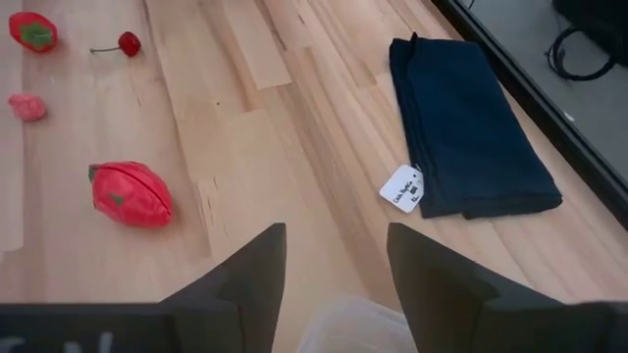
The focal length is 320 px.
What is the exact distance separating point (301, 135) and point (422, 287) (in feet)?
0.868

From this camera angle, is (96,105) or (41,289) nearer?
(41,289)

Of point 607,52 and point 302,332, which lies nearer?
point 302,332

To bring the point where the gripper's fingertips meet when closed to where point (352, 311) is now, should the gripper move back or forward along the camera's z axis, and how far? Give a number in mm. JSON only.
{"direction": "forward", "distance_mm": 147}

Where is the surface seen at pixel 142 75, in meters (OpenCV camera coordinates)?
(-0.187, -0.114, 0.351)

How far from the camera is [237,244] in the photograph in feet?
0.898

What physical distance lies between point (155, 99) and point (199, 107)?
1.89 inches

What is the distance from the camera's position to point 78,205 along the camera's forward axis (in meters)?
0.277

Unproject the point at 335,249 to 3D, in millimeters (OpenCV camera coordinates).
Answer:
(21, 62, 279)

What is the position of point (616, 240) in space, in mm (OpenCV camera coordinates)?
(301, 61, 310)

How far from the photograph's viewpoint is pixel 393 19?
1.436 ft

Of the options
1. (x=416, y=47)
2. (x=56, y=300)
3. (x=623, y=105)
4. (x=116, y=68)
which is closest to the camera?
(x=56, y=300)

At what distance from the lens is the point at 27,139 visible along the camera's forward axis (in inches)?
11.90

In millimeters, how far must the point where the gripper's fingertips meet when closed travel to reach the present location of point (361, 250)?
181

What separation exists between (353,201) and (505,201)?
0.145m

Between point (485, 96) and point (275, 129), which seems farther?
point (485, 96)

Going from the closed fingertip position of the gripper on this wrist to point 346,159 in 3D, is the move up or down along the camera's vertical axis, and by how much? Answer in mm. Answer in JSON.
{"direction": "up", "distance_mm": 38}

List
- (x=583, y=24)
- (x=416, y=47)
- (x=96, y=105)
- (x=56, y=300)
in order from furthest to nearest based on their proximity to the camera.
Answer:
(x=583, y=24), (x=416, y=47), (x=96, y=105), (x=56, y=300)

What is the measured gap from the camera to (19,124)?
0.309m

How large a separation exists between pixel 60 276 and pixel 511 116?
0.459 m

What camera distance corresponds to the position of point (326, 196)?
30.2 centimetres

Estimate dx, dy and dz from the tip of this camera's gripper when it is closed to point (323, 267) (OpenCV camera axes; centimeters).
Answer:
(0.0, 5.7, 16.2)

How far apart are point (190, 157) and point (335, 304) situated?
19.1 cm

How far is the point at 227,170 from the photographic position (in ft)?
1.004

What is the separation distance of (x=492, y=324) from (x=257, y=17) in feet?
1.447

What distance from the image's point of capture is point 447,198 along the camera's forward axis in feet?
0.982

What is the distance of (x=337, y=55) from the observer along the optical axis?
394 millimetres
